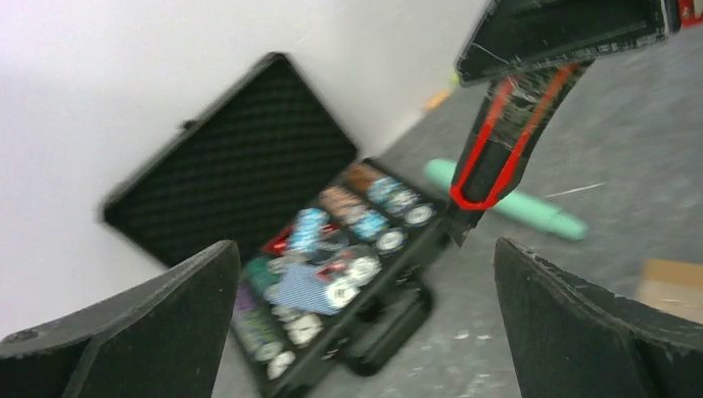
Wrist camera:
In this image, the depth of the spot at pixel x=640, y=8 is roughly 143 mm.
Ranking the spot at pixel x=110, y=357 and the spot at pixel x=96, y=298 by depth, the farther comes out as the spot at pixel x=96, y=298.
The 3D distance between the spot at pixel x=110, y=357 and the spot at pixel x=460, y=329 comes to 484 mm.
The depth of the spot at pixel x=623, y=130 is 566 mm.
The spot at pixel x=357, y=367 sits 524 mm from the camera.
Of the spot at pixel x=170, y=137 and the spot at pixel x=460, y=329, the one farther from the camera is the spot at pixel x=170, y=137.
